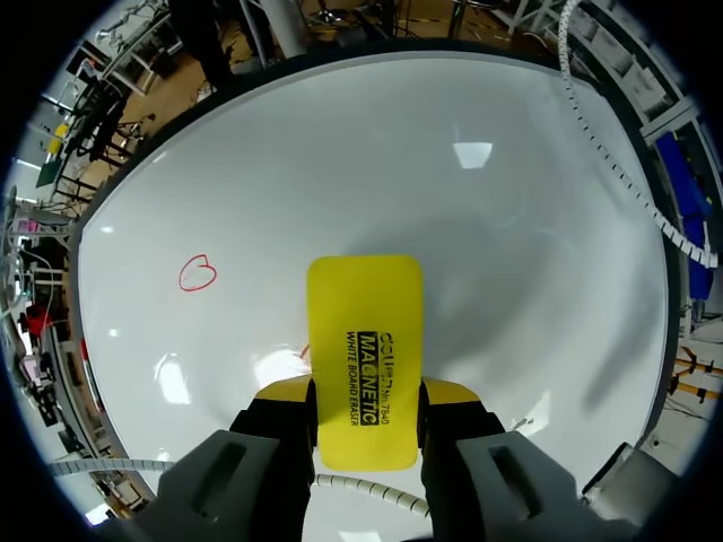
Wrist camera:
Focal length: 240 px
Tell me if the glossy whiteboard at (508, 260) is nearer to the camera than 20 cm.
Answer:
yep
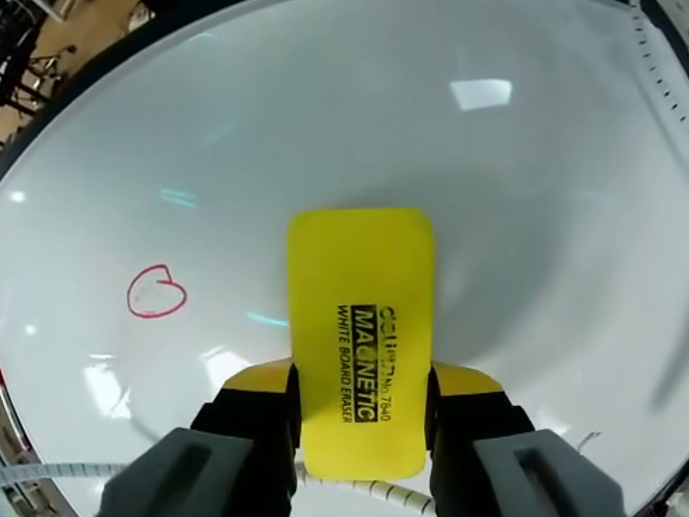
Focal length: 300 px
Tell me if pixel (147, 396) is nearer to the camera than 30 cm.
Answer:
yep
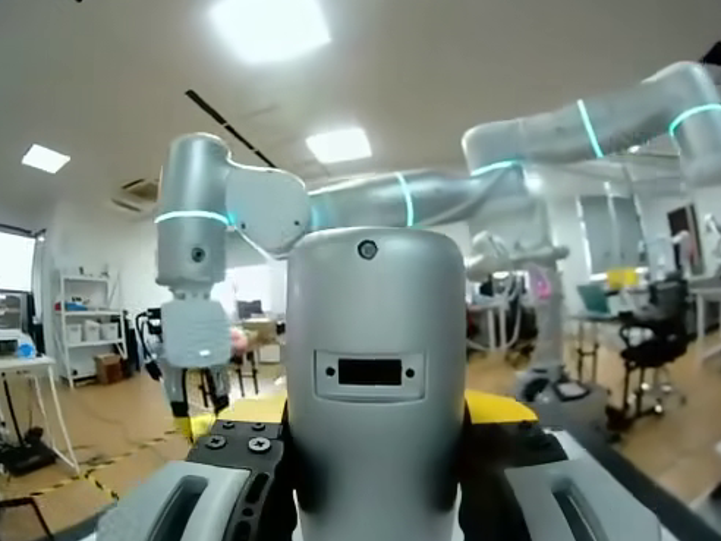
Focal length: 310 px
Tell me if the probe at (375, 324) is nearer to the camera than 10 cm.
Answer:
yep
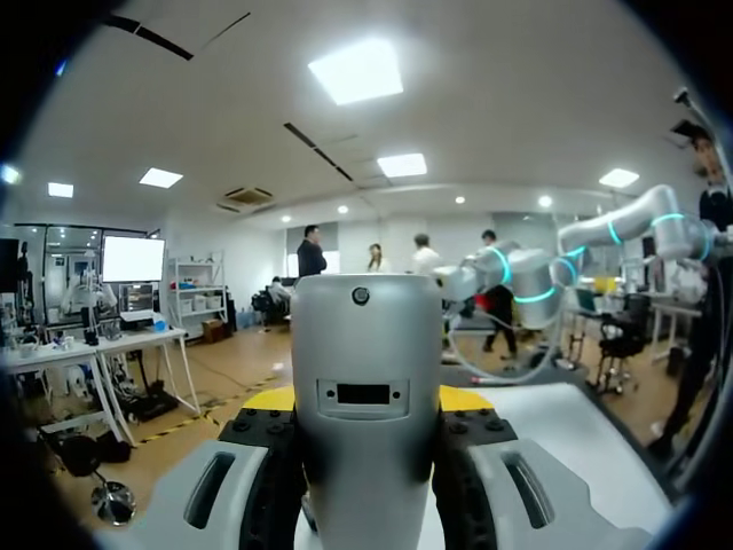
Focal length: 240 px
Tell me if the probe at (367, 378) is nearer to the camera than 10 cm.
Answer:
yep
